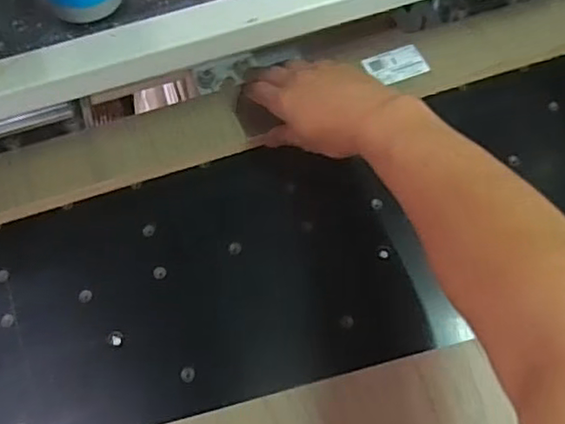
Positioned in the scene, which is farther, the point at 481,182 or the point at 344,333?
the point at 344,333

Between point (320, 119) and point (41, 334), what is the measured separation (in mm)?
307

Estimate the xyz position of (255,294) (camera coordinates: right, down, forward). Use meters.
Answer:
(-0.025, 0.073, 0.546)

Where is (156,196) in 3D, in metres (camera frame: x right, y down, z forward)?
(-0.123, -0.015, 0.587)

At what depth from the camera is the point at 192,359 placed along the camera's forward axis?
0.526m

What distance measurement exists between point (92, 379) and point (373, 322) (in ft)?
0.804

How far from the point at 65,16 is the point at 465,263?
376mm

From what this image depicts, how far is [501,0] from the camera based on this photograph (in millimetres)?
679

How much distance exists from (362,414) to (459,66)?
35.7cm

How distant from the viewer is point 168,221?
577mm

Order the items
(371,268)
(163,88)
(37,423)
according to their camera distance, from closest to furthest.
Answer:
(37,423), (371,268), (163,88)

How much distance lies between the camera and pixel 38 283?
54.8 centimetres

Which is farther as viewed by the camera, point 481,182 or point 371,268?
point 371,268

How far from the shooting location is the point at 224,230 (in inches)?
22.49

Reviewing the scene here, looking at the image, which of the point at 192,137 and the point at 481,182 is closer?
the point at 481,182

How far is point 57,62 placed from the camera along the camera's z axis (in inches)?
19.28

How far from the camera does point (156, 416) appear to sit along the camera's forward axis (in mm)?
511

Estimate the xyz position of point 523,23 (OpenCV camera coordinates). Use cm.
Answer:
(25.1, -19.8, 66.2)

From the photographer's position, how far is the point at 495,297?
356mm

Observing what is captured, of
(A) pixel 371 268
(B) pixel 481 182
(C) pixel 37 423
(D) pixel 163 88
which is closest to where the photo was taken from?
(B) pixel 481 182

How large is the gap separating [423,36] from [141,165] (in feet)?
1.109

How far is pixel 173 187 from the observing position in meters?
0.592

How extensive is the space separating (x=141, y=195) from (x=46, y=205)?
9.2cm
